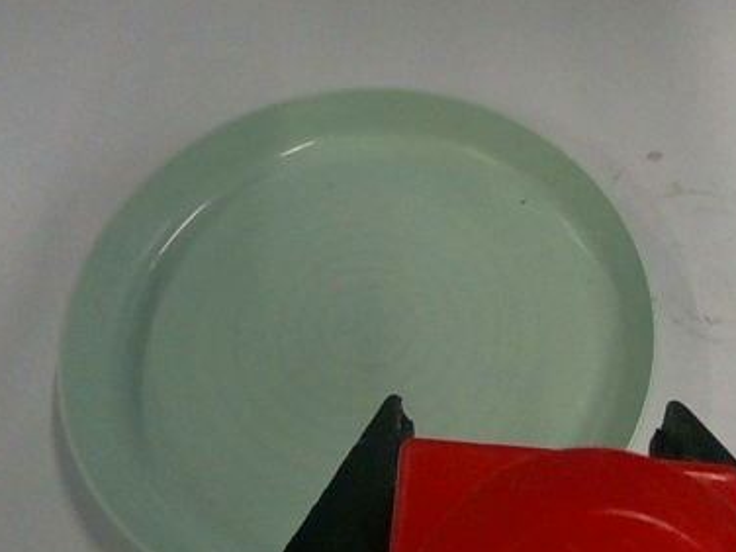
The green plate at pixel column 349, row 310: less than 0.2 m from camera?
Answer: no
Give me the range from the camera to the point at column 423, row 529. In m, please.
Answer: 0.073 m or so.
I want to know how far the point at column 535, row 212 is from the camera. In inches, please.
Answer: I'd estimate 11.1 in.
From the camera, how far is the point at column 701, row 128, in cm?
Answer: Somewhere near 30.6 cm.
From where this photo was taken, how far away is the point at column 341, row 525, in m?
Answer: 0.075 m, roughly.
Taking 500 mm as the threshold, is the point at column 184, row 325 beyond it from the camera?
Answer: no
